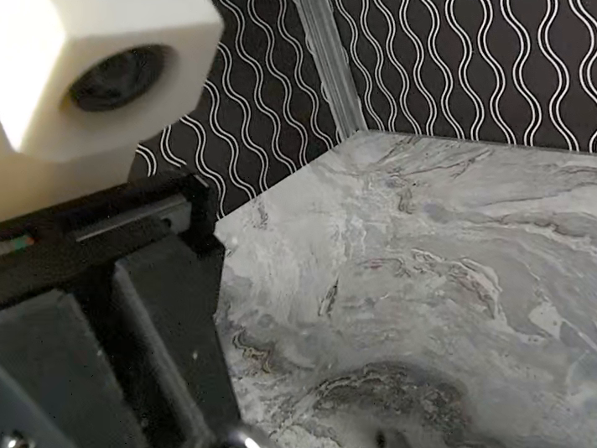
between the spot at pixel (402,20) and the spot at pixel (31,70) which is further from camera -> the spot at pixel (402,20)
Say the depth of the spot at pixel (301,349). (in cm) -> approx. 48.2 cm
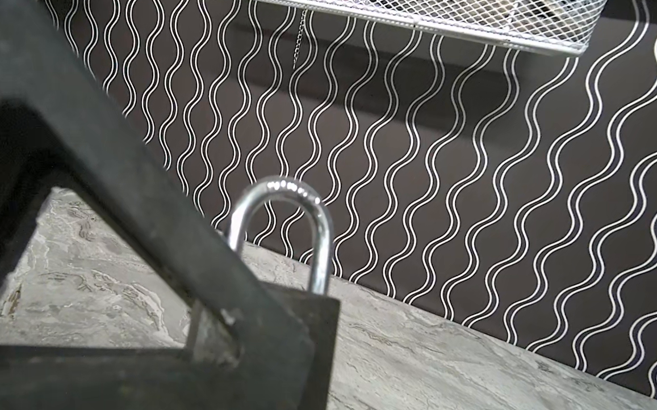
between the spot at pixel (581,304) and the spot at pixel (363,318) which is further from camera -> the spot at pixel (581,304)
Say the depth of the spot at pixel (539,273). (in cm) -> approx. 55.9 cm
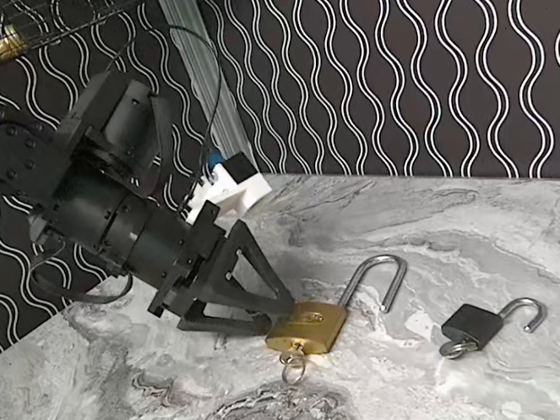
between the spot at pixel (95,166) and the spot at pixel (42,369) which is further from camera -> the spot at pixel (42,369)
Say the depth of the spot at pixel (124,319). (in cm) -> approx. 63.0 cm
